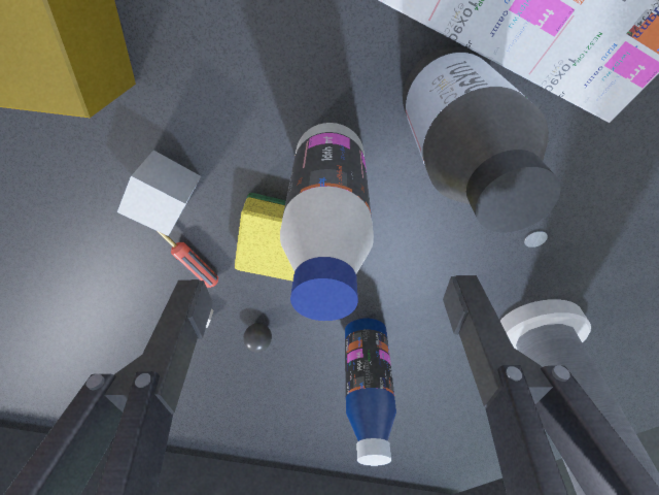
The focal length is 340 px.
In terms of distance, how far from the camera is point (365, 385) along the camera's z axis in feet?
1.07

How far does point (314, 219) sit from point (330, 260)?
2.4 cm

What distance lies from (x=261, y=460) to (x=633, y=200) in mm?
800

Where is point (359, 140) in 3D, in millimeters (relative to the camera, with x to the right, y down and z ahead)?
(21, -75, 238)

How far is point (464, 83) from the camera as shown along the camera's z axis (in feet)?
0.51

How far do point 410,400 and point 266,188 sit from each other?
1.386 feet

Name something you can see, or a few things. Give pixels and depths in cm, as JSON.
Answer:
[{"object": "coin", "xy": [535, 238], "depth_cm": 29.6}, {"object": "block", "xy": [158, 193], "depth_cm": 23.1}, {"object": "ball", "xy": [257, 337], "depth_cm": 37.1}, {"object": "screwdriver", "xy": [193, 262], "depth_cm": 31.0}, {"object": "bottle", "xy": [326, 222], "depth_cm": 16.0}]

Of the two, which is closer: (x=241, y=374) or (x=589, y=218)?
(x=589, y=218)

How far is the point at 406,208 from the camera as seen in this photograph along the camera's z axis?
11.03 inches

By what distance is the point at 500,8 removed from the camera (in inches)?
6.72

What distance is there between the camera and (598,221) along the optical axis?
0.28 meters

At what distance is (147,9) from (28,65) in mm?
70

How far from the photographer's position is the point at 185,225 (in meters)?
0.30

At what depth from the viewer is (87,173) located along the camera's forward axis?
26.4 cm

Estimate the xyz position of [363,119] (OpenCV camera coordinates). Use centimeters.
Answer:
(2.3, -8.7, 23.0)

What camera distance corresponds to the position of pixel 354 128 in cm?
23.5

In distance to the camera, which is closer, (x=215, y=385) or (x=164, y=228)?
(x=164, y=228)

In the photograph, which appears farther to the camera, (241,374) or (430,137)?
(241,374)
